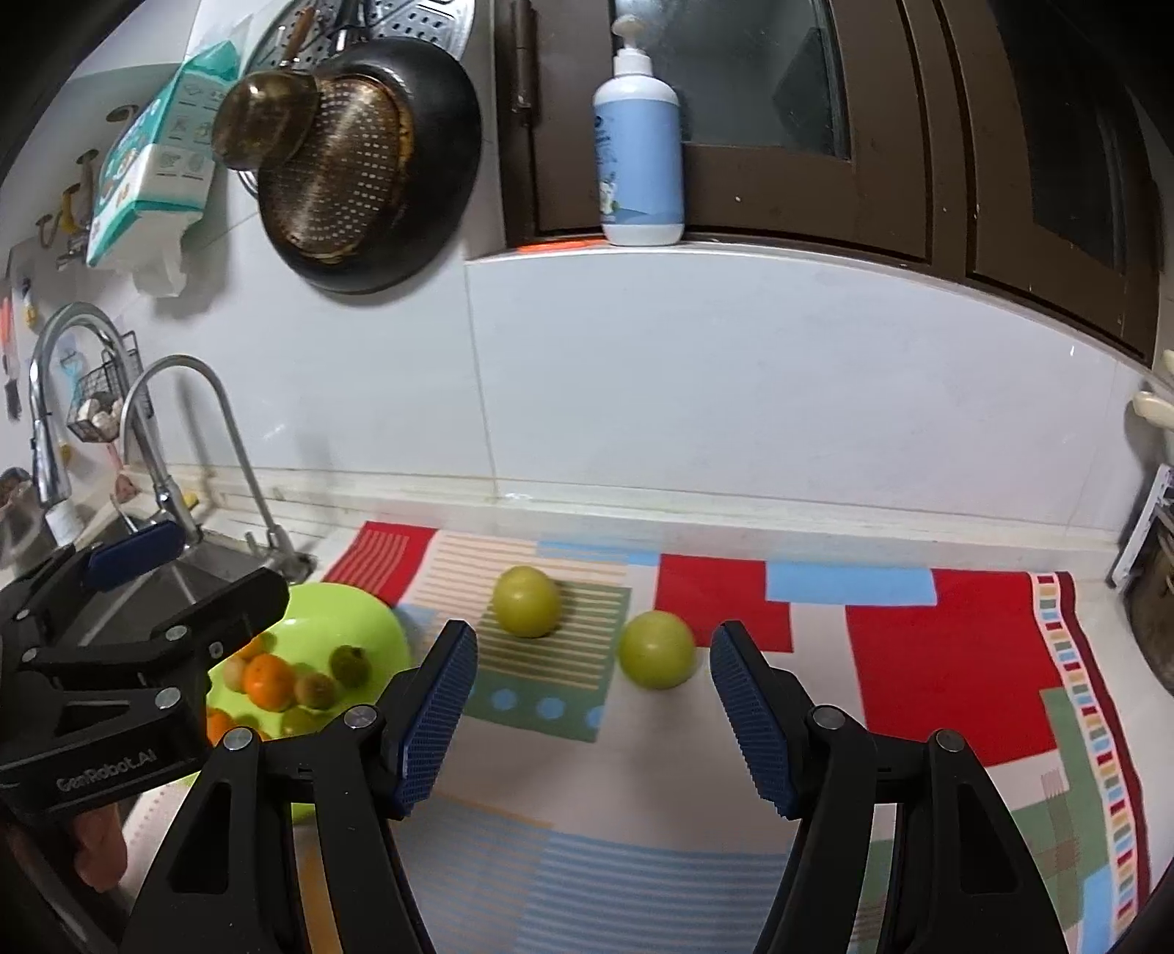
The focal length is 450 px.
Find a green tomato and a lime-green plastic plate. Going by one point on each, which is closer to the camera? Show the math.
Green tomato: pixel (658, 650), depth ≈ 25.3 cm
Lime-green plastic plate: pixel (323, 617), depth ≈ 31.0 cm
Depths: 25.3 < 31.0
Closer to the camera: green tomato
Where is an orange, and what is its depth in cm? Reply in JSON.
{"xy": [271, 677], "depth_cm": 22.9}
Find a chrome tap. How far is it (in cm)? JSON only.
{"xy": [279, 555], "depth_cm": 37.0}
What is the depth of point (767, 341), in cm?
27.8
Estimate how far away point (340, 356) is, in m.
0.353
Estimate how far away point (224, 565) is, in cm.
41.5
